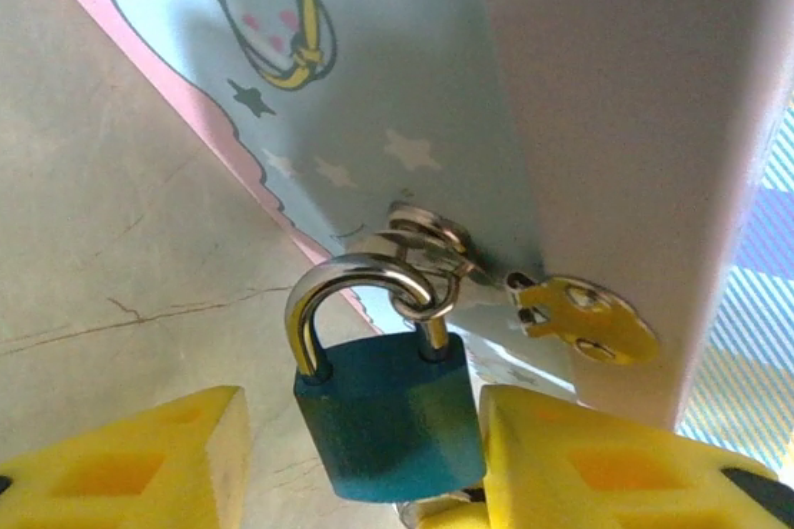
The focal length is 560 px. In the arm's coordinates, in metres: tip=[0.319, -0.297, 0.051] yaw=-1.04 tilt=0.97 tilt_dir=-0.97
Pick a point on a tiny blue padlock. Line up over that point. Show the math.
Tiny blue padlock: at (388, 421)
Where the gripper would land: (361, 414)
Offset right in the image ~ -0.006 m (as if seen from straight overhead; perspective puts the point's pixel right of the landing spot)
Offset up in the image ~ 0.009 m
Image right, in the arm's axes = (cos(yaw), sin(yaw)) = (cos(-1.04), sin(-1.04)) = (0.506, -0.862)
Image up, in the arm's axes = (-sin(yaw), cos(yaw)) = (0.862, 0.506)
Move = offset right * image right + offset up * image up = -0.006 * (0.506, -0.862) + 0.009 * (0.862, 0.506) = (0.005, 0.010) m
Target = tip + move = (0.319, -0.297) + (0.005, 0.010) = (0.324, -0.287) m
Length of the move = sqrt(0.005**2 + 0.010**2) = 0.011 m
Lined up already (within 0.02 m)? 0.011 < 0.02, so yes
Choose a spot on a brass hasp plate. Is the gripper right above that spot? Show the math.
Brass hasp plate: at (580, 318)
Where the gripper would land: (361, 414)
Offset right in the image ~ 0.006 m
Offset up in the image ~ 0.028 m
Image right, in the arm's axes = (cos(yaw), sin(yaw)) = (cos(-1.04), sin(-1.04)) = (0.506, -0.862)
Image up, in the arm's axes = (-sin(yaw), cos(yaw)) = (0.862, 0.506)
Move = offset right * image right + offset up * image up = 0.006 * (0.506, -0.862) + 0.028 * (0.862, 0.506) = (0.027, 0.009) m
Target = tip + move = (0.319, -0.297) + (0.027, 0.009) = (0.346, -0.288) m
Length of the move = sqrt(0.027**2 + 0.009**2) = 0.028 m
Lined up (within 0.02 m)? 0.028 >= 0.02, so no
